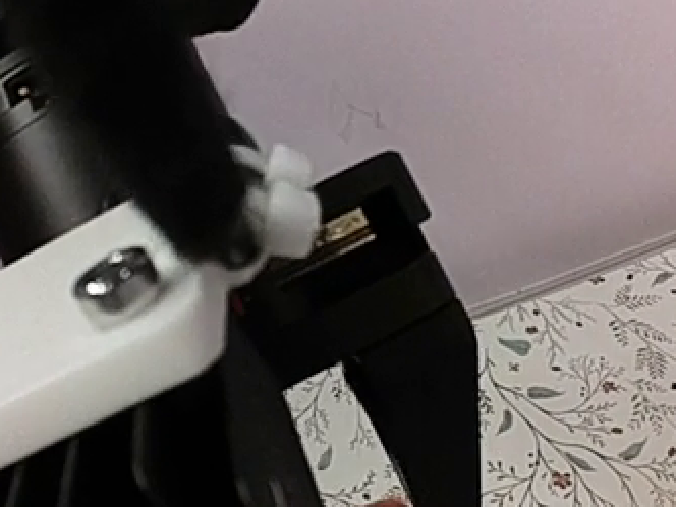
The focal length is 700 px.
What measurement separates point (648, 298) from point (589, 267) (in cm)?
10.6

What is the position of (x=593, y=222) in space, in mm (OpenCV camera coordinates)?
(278, -33, 720)

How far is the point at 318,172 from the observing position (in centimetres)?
58.0

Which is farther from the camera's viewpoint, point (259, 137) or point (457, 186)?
point (457, 186)

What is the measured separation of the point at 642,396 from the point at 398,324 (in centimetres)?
51.5

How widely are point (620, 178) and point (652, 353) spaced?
206 mm

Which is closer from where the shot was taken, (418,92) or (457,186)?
(418,92)

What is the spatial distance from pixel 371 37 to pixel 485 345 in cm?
29.6

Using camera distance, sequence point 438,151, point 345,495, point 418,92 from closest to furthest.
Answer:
point 345,495 → point 418,92 → point 438,151

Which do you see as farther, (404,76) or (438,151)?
(438,151)

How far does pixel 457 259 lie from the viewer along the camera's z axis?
2.257 ft

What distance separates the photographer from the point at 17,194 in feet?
0.381

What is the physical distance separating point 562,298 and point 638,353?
0.099m

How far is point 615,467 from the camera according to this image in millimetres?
502

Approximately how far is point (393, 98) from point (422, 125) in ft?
0.127

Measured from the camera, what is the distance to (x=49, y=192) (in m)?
0.114

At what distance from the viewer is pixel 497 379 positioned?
592 millimetres

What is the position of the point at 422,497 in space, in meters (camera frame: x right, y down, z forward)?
(0.015, 0.045, 0.121)

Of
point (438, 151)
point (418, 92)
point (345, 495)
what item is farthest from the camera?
point (438, 151)

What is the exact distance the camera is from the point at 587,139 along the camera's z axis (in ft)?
2.134

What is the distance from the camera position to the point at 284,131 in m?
0.550

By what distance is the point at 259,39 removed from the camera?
19.68 inches

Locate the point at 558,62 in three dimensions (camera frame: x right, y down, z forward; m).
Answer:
(0.199, -0.173, 0.590)
